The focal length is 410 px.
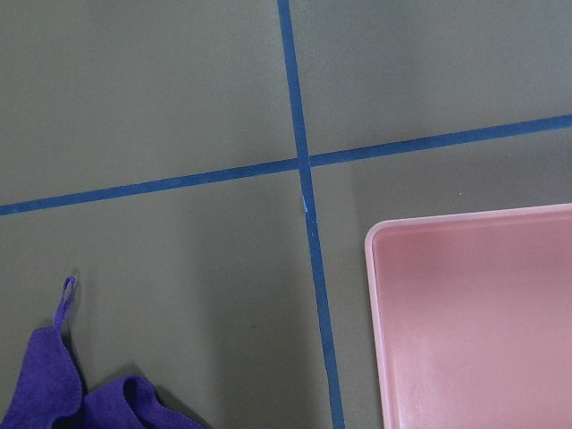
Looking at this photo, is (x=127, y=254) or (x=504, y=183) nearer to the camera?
(x=504, y=183)

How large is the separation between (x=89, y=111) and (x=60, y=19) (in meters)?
0.099

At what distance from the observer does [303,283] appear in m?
0.366

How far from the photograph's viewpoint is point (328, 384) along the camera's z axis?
0.361 m

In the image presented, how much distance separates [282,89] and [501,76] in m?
0.186

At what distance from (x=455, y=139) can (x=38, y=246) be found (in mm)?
402

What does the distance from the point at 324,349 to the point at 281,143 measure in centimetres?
18.7

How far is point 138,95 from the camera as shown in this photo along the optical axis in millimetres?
393

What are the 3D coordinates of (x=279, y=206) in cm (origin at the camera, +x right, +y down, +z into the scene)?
(-0.7, -0.6, 37.1)

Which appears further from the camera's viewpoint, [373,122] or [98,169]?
[98,169]

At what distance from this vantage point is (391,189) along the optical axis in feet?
1.170

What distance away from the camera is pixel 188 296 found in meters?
0.382

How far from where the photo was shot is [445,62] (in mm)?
353

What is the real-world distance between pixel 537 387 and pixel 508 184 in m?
0.163

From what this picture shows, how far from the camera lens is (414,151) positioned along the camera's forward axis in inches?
13.97

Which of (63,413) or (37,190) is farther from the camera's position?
(37,190)

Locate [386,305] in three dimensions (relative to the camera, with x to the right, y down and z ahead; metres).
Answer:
(0.084, 0.078, 0.351)

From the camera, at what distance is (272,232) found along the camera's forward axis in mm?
372

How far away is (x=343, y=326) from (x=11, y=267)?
1.085 feet

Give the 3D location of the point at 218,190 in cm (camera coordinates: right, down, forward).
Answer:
(-6.3, -2.1, 38.0)

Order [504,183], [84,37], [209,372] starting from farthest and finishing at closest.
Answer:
[84,37], [209,372], [504,183]

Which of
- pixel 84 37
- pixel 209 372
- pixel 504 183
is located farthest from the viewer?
pixel 84 37

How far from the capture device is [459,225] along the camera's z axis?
0.342 metres
